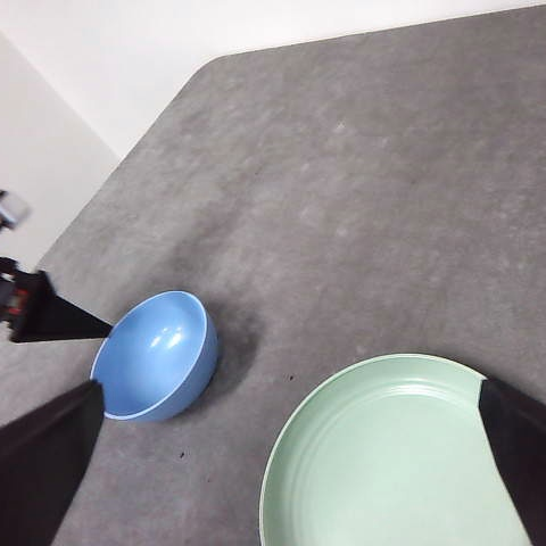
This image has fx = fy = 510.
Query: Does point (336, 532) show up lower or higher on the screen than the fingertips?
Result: In the 2D image, point (336, 532) appears lower than the fingertips.
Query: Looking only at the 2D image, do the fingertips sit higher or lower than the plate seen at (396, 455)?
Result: In the 2D image, the fingertips appear higher than the plate seen at (396, 455).
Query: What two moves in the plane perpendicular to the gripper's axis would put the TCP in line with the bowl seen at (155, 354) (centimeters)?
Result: The gripper should go 14.3 centimeters left and 20.5 centimeters down.
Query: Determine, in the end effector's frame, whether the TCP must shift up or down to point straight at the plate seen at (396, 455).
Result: Shift down.
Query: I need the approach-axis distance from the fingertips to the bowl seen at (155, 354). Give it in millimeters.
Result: Around 368 millimeters forward.
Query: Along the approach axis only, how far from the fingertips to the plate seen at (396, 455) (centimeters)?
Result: Close to 19.6 centimeters.
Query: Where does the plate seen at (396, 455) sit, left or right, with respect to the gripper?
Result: Right, I think.
